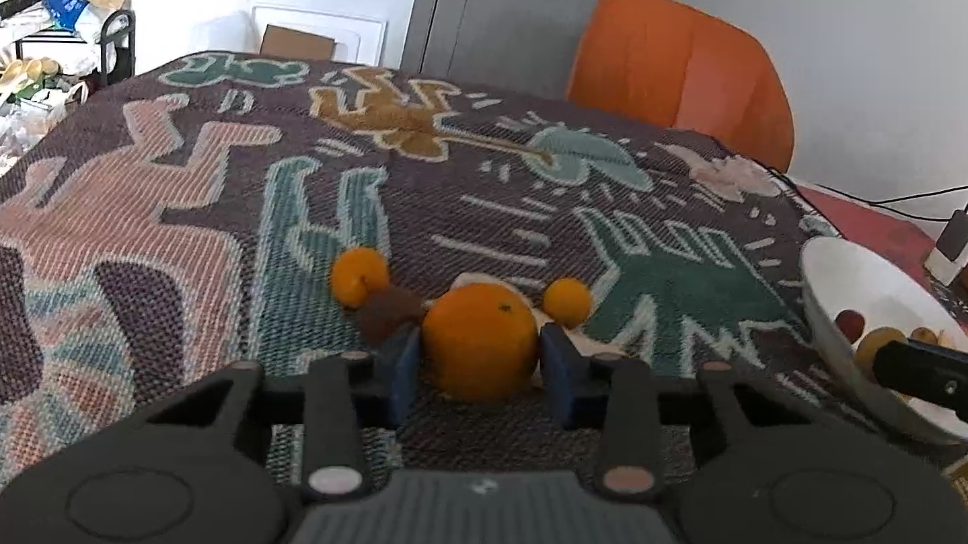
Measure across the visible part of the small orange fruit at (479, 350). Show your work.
True span ≈ 3.4 cm
Endpoints: (479, 284), (479, 401)
Span in the image = 401 - 284 = 117 px
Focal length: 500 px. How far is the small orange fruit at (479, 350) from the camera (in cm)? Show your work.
Depth = focal length * true span / span in the image = 500 * 3.4 / 117 = 14.5 cm
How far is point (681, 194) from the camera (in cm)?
40.2
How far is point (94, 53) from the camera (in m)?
1.187
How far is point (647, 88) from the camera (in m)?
0.787
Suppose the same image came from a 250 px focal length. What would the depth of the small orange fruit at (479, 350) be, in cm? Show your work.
Depth = focal length * true span / span in the image = 250 * 3.4 / 117 = 7.3 cm
